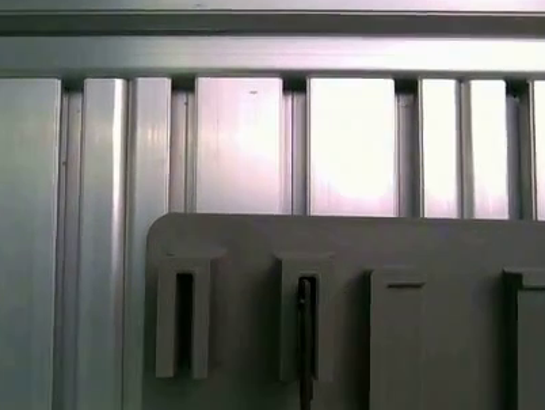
Which would the camera see as farther away: point (x=319, y=334) or point (x=166, y=79)?
(A) point (x=166, y=79)
(B) point (x=319, y=334)
A

If you stretched a string from point (x=166, y=79) straight to point (x=149, y=310), how long would it be?
(A) 81 mm
(B) 23 mm
(C) 43 mm
A

Q: distance between point (x=319, y=334) and point (x=75, y=114)?
(A) 32 mm
(B) 114 mm
(C) 60 mm
(D) 216 mm
B

How far back from the lens is point (x=149, y=310)?
(A) 179 mm
(B) 299 mm
(C) 498 mm
(D) 829 mm
A

